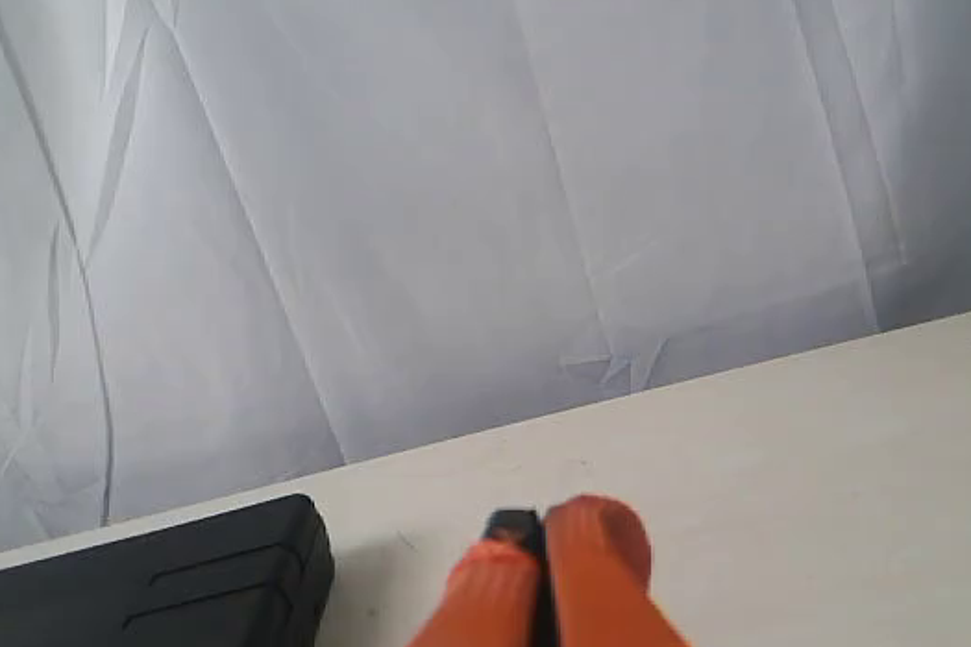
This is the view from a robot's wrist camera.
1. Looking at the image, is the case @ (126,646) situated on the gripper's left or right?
left
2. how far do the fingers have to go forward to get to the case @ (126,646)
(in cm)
26.7 cm
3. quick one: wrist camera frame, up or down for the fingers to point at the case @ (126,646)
down
